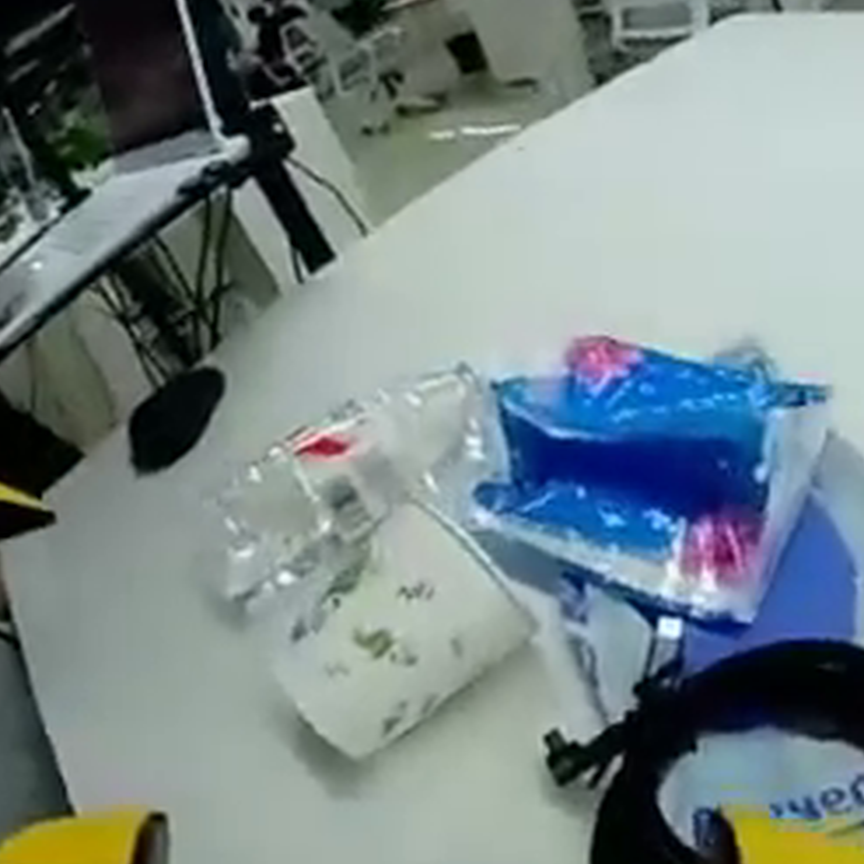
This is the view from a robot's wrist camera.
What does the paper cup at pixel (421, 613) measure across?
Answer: Approx. 5.7 centimeters
